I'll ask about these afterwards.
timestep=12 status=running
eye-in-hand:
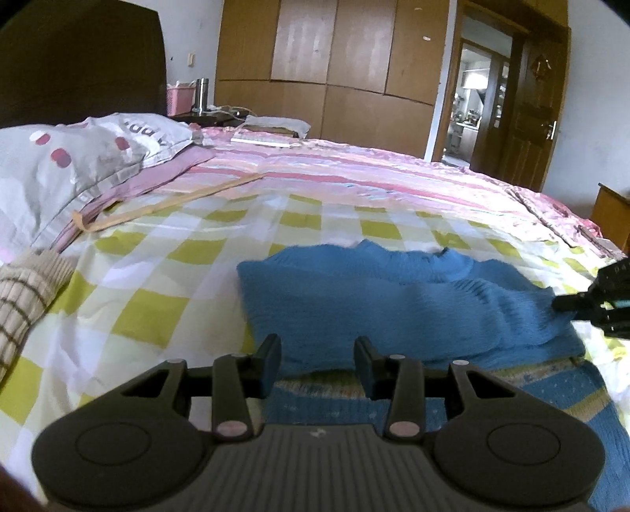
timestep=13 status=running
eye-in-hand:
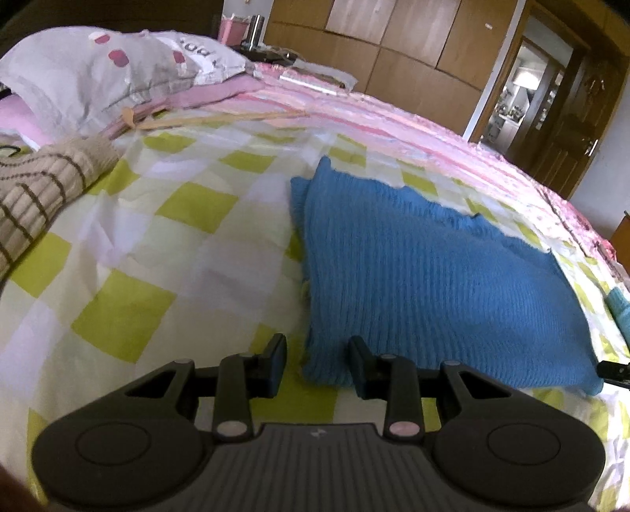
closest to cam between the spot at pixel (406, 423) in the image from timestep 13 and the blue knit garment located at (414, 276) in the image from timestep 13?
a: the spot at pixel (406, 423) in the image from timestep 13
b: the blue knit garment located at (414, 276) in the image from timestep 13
a: the spot at pixel (406, 423) in the image from timestep 13
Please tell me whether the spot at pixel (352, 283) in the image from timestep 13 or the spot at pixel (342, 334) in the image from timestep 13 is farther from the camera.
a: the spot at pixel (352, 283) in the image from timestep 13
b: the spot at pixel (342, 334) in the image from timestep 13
a: the spot at pixel (352, 283) in the image from timestep 13
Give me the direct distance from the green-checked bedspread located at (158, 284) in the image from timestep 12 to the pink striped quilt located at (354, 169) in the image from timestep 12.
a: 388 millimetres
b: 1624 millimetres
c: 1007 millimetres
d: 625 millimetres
d: 625 millimetres
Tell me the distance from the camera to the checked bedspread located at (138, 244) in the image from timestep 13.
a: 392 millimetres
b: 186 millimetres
b: 186 millimetres
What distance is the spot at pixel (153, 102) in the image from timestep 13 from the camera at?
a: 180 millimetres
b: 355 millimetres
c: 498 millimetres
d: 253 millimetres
b: 355 millimetres
